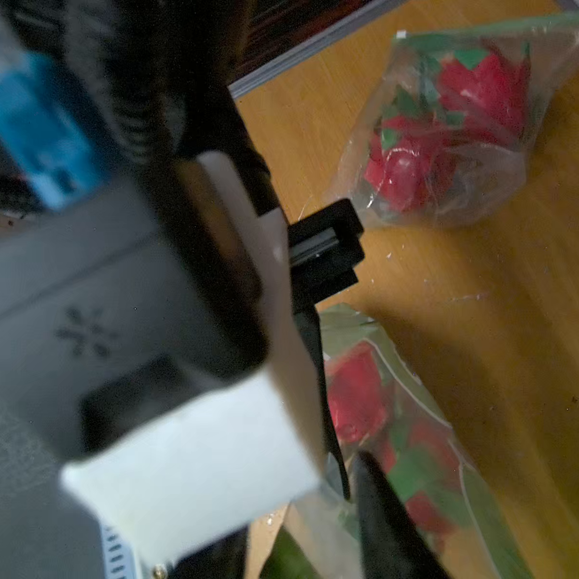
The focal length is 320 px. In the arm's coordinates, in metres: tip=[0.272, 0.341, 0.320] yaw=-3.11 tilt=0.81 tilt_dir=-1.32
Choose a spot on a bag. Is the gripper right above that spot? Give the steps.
Bag: at (451, 117)
Going straight down, the gripper lands at: (354, 420)
Offset right in the picture ≈ 0.123 m
Offset up in the picture ≈ 0.291 m
Picture right, in the arm's axes = (cos(yaw), sin(yaw)) = (cos(-3.11), sin(-3.11)) = (-1.000, -0.032)
Picture up, in the arm's axes = (-sin(yaw), cos(yaw)) = (0.032, -1.000)
Move = offset right × picture right + offset up × picture up = 0.123 × (-1.000, -0.032) + 0.291 × (0.032, -1.000) = (-0.114, -0.295) m
New position = tip + move = (0.272, 0.341) + (-0.114, -0.295) = (0.158, 0.046) m
Length of the move = √((-0.114)² + (-0.295)²) = 0.316 m
Lined up (within 0.02 m)? 0.316 ≥ 0.02, so no
